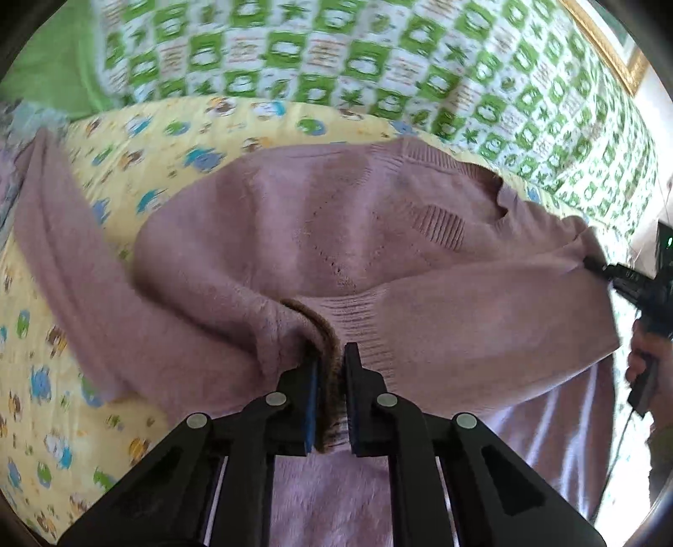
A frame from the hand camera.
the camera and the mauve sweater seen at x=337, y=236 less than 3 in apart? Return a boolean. false
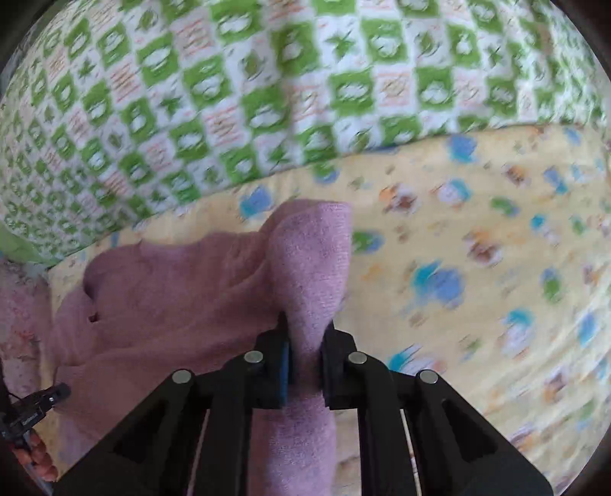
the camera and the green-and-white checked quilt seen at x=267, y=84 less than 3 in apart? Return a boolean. false
